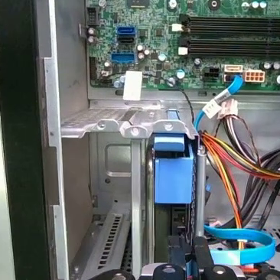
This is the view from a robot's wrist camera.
Compute the depth of the disk @ column 174, row 175 in camera coordinates. Measure in metres. Leave out the unit.
=> 0.168
Now determine: the point at column 40, row 272 or the motherboard @ column 228, row 14, which is farther from the camera?
=> motherboard @ column 228, row 14
in the picture how much farther away the point at column 91, row 22 is than the point at column 14, row 91
Measure in metres. Leave out the unit.
=> 0.134
